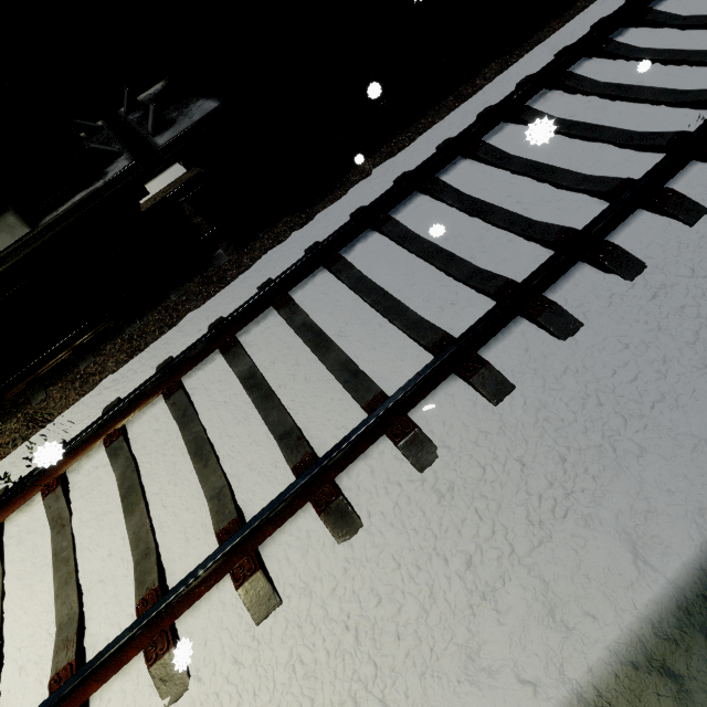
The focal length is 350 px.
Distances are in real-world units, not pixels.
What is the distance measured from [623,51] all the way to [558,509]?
567cm

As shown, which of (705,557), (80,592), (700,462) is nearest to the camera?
(705,557)

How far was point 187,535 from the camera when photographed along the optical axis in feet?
9.79

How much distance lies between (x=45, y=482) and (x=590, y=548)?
4.92m

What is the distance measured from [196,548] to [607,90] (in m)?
6.50

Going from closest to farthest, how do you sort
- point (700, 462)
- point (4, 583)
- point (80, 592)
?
point (700, 462) → point (80, 592) → point (4, 583)

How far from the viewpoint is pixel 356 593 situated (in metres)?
2.37

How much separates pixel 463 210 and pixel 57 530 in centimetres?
527

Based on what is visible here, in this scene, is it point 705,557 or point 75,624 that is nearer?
point 705,557

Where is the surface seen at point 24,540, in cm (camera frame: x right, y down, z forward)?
(-329, 187, 354)

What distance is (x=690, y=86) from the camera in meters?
3.85

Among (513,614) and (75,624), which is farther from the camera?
(75,624)

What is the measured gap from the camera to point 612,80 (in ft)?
14.2

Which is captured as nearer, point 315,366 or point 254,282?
point 315,366

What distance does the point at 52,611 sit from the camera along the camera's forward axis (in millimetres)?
3020

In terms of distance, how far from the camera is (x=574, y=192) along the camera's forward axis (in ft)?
11.7

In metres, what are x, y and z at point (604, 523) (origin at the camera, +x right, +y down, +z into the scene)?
(1.58, 1.07, 2.22)

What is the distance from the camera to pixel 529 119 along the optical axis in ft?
14.1

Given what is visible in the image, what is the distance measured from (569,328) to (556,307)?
199 millimetres

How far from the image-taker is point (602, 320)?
9.12 feet

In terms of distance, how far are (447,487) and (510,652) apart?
3.07 feet

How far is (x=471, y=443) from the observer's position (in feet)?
8.55

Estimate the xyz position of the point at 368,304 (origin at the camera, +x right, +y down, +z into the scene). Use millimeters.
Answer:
(155, -512, 3682)
